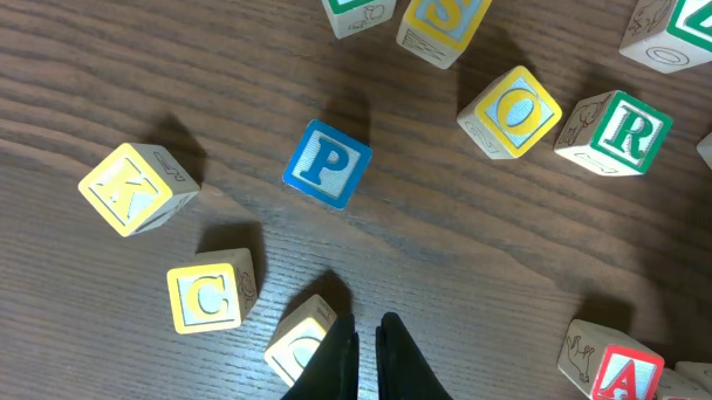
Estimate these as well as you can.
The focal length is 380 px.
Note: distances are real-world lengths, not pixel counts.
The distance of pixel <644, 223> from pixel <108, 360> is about 29.5 centimeters.
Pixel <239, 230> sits 19.7 centimeters from the camera.
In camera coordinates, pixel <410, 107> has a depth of 19.2 centimeters.
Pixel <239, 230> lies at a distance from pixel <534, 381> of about 17.9 centimeters.
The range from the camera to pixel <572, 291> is 20.1 centimeters.
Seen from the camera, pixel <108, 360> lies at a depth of 20.2 centimeters.
